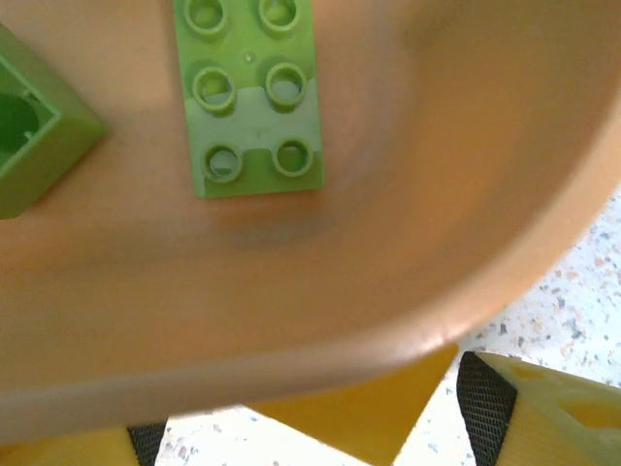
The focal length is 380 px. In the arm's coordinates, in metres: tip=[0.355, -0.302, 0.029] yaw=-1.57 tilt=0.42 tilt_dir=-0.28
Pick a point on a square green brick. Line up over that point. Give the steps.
Square green brick: at (246, 50)
Where the gripper would land: (315, 371)
Gap right in the picture ≈ -0.015 m
Gap up in the picture ≈ 0.076 m
Picture right, in the arm's axes = (cos(yaw), sin(yaw)) = (cos(-1.57), sin(-1.57)) = (0.001, -1.000)
Picture up, in the arm's axes = (-sin(yaw), cos(yaw)) = (1.000, 0.001)
Move = gap right × picture right + gap up × picture up = -0.015 × (0.001, -1.000) + 0.076 × (1.000, 0.001) = (0.076, 0.015) m
New position = tip + move = (0.355, -0.302) + (0.076, 0.015) = (0.431, -0.287) m
Distance to move = √(0.076² + 0.015²) = 0.077 m
Lined up already (within 0.02 m)? 0.077 ≥ 0.02, so no
